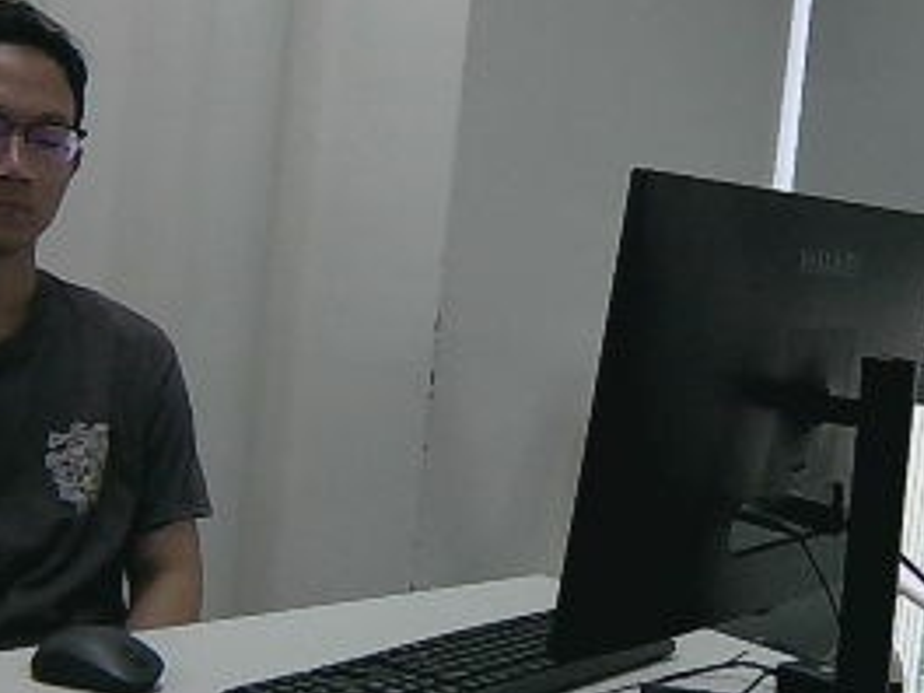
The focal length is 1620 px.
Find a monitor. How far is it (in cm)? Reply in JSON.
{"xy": [740, 495], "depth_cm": 115.7}
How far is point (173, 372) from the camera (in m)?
1.826
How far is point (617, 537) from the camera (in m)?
1.033
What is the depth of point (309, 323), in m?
2.472
